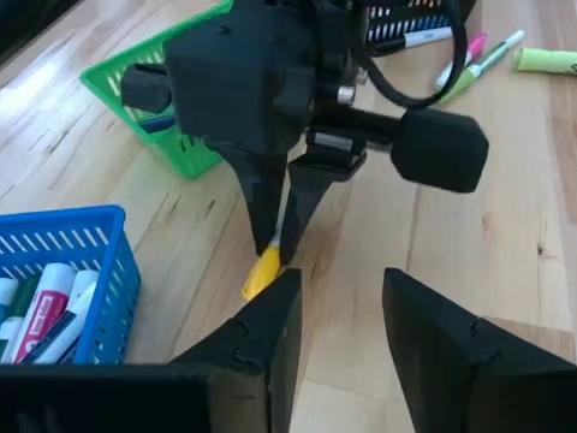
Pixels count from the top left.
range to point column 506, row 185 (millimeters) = 257
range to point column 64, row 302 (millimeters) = 223
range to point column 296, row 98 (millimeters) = 129
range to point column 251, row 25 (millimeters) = 140
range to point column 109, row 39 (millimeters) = 443
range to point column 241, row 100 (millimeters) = 131
